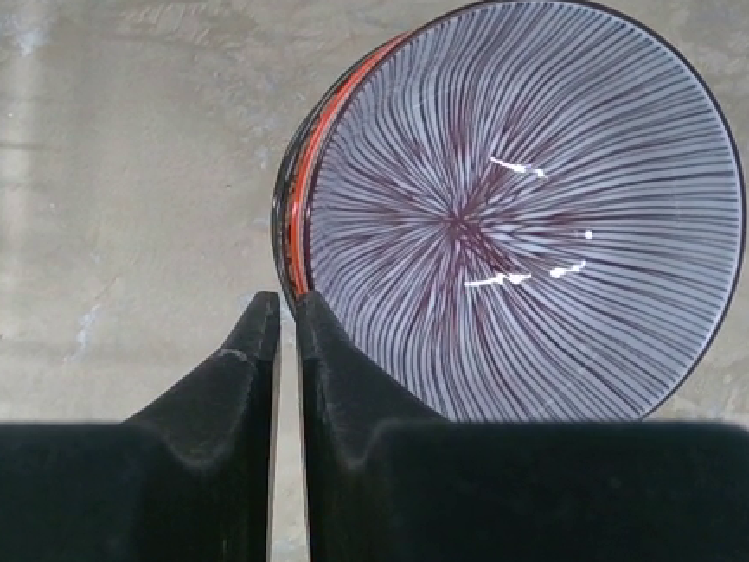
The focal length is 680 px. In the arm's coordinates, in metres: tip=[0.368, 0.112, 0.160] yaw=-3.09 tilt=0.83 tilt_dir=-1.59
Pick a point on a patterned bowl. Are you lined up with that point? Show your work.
Patterned bowl: pixel (511, 206)
Going straight down, the gripper lands at: (266, 246)
Offset right in the picture ≈ 0.062 m
Offset up in the picture ≈ 0.021 m
Picture right, in the arm's axes = (cos(yaw), sin(yaw)) = (cos(-3.09), sin(-3.09)) = (-0.999, -0.052)
Picture up, in the arm's axes = (-sin(yaw), cos(yaw)) = (0.052, -0.999)
Move = offset right × picture right + offset up × picture up = 0.062 × (-0.999, -0.052) + 0.021 × (0.052, -0.999) = (-0.061, -0.024) m
Goal = tip + move = (0.368, 0.112) + (-0.061, -0.024) = (0.307, 0.088) m
Length of the move = √((-0.061)² + (-0.024)²) = 0.066 m
Lined up (within 0.02 m)? 0.066 ≥ 0.02, so no
